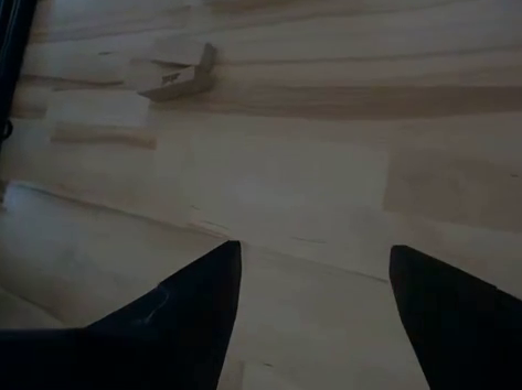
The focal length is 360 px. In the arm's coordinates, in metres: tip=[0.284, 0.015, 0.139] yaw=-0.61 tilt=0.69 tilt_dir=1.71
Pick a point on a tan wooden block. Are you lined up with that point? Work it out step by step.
Tan wooden block: pixel (188, 82)
Where the gripper would land if it went straight down: (413, 246)
Error right in the image: about -0.198 m
Error up in the image: about 0.154 m
Image right, in the arm's axes = (cos(yaw), sin(yaw)) = (cos(-0.61), sin(-0.61)) = (0.820, -0.573)
Image up, in the arm's axes = (-sin(yaw), cos(yaw)) = (0.573, 0.820)
Move = error right * image right + error up * image up = -0.198 * (0.820, -0.573) + 0.154 * (0.573, 0.820) = (-0.074, 0.240) m
Target = tip + move = (0.284, 0.015) + (-0.074, 0.240) = (0.210, 0.255) m
Length of the move = sqrt((-0.074)^2 + 0.240^2) = 0.251 m
Lined up (within 0.02 m)? 0.251 >= 0.02, so no
